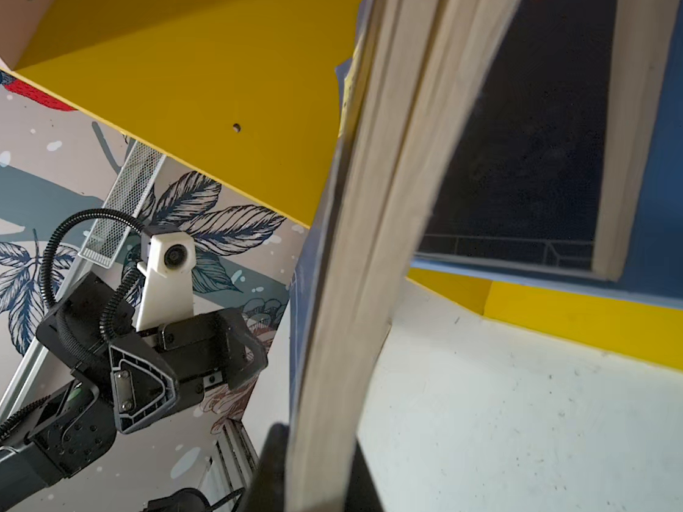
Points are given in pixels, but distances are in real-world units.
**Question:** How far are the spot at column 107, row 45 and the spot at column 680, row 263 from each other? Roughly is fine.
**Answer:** Best guess: 0.30 meters.

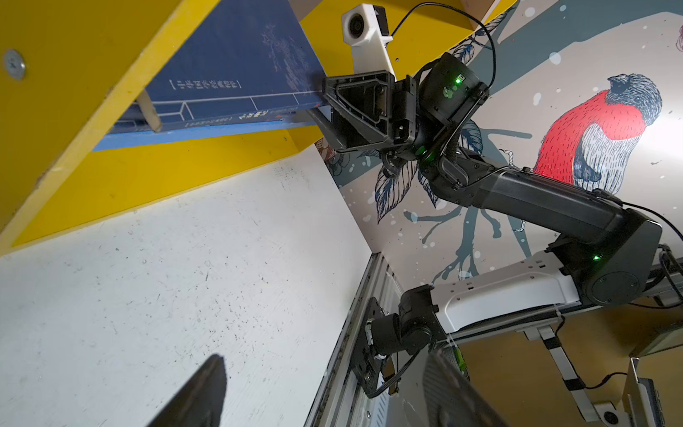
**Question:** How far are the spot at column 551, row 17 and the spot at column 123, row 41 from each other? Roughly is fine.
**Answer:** Best guess: 0.77 meters.

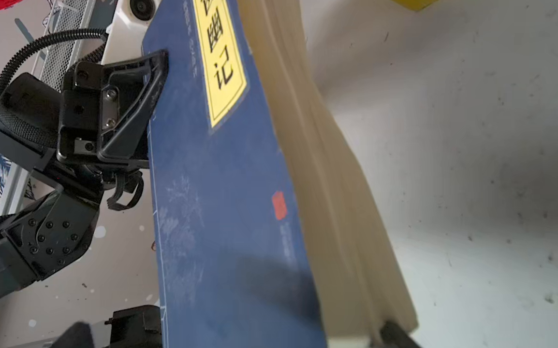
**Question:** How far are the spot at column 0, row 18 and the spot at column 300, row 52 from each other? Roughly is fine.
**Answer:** Best guess: 0.73 meters.

